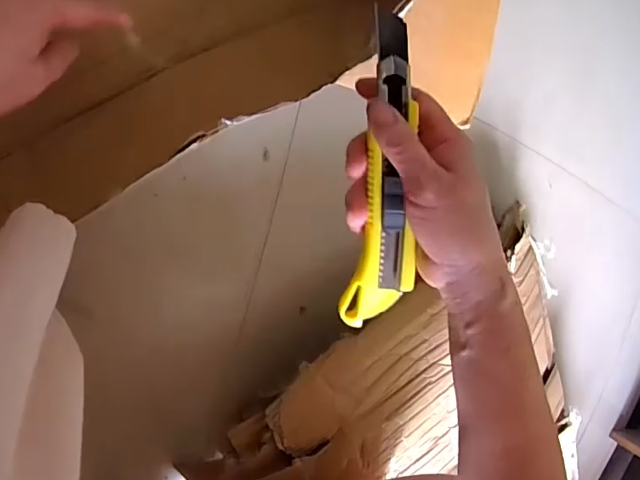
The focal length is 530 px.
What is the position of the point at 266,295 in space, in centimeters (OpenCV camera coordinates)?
(-5.6, 5.9, 55.5)

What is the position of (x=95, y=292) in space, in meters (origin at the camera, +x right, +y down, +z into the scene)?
(-0.224, 0.051, 0.490)

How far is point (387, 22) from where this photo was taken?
283 mm

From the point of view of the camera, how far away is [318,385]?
1.638 feet

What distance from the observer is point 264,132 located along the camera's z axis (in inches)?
20.55

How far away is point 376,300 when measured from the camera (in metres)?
0.335

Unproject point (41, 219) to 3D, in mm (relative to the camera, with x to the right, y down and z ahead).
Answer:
(-159, -15, 273)

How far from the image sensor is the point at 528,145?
0.671m

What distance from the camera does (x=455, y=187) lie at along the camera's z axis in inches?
10.94

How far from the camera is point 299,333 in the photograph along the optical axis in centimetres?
57.5

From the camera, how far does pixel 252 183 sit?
529mm

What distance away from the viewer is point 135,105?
374 millimetres
